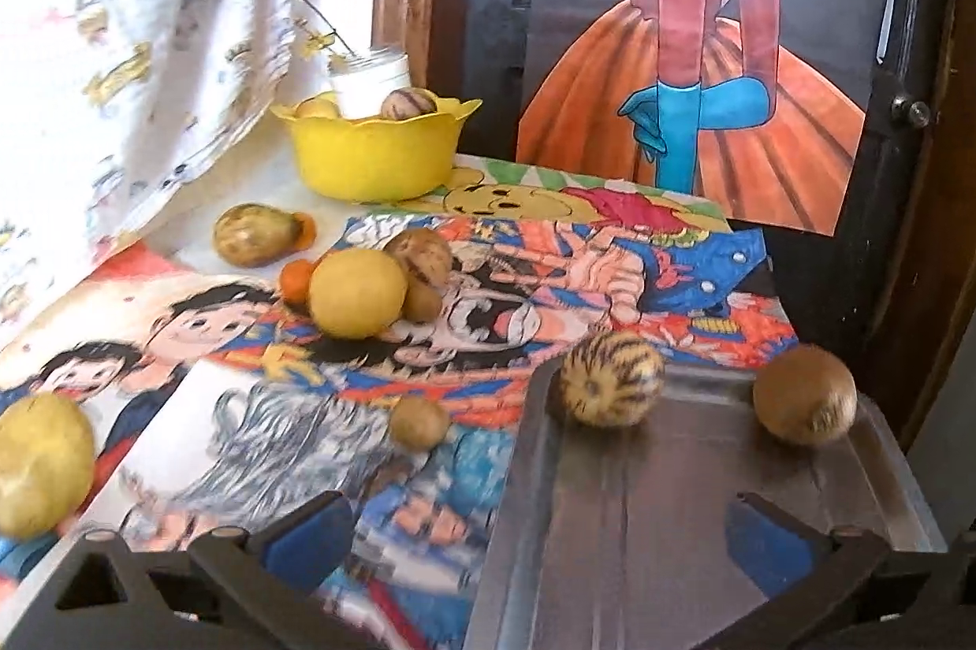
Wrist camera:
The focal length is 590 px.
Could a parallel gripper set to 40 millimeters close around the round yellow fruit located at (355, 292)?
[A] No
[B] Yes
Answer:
[A]
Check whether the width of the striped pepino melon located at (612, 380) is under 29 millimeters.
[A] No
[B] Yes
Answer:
[A]
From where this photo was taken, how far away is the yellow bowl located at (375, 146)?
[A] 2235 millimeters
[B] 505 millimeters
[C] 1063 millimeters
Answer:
[B]
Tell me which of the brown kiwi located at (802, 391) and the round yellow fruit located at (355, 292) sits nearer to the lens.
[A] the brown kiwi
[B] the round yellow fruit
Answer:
[A]
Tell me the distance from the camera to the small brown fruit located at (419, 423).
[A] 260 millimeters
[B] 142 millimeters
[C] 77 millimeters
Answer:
[A]
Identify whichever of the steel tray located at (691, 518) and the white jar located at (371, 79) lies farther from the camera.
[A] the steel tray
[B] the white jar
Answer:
[B]
